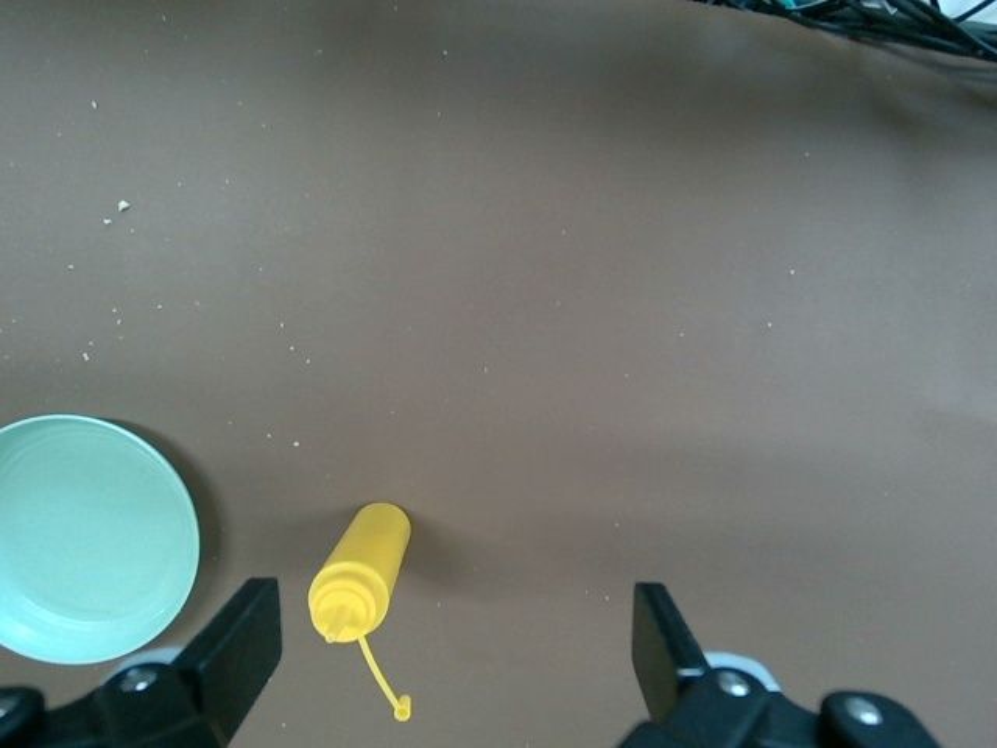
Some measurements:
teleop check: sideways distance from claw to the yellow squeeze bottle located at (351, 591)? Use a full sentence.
With respect to the gripper tips, the lateral displacement of the yellow squeeze bottle located at (351, 591) is 8 centimeters to the left.
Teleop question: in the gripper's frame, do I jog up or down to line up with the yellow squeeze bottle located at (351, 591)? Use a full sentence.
In the end effector's frame, pointing straight at the yellow squeeze bottle located at (351, 591) requires the gripper to move down.
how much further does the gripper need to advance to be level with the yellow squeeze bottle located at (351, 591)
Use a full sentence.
Projected onto the approach axis, the distance from the fingertips to the yellow squeeze bottle located at (351, 591) comes to 18 centimeters.
